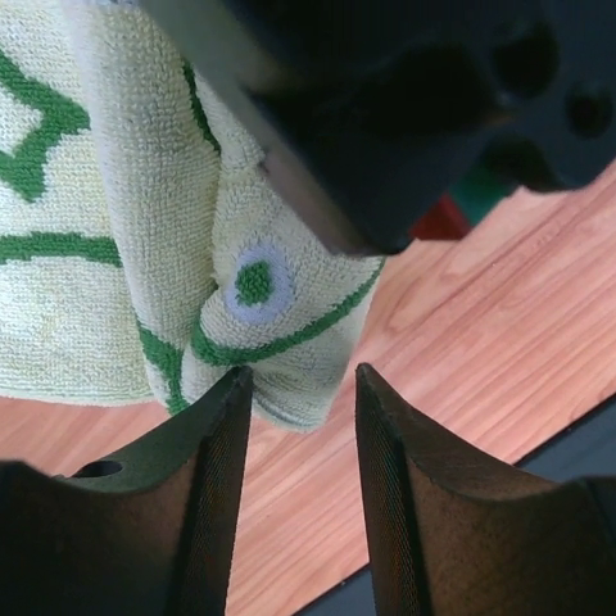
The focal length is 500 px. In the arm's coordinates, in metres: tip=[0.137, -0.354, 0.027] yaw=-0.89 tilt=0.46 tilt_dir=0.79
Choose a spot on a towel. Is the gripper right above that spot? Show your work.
Towel: at (94, 247)
Going straight down, the gripper lands at: (302, 380)
Gap right in the picture ≈ -0.059 m
Gap up in the picture ≈ 0.038 m
Picture right, in the arm's axes = (cos(yaw), sin(yaw)) = (cos(-0.89), sin(-0.89)) = (0.629, -0.777)
Picture up, in the arm's axes = (-sin(yaw), cos(yaw)) = (0.777, 0.629)
Move = gap right × picture right + gap up × picture up = -0.059 × (0.629, -0.777) + 0.038 × (0.777, 0.629) = (-0.008, 0.070) m
Goal = tip + move = (0.137, -0.354) + (-0.008, 0.070) = (0.129, -0.284) m
Length of the move = √((-0.008)² + 0.070²) = 0.070 m
Lined up (within 0.02 m)? 0.070 ≥ 0.02, so no
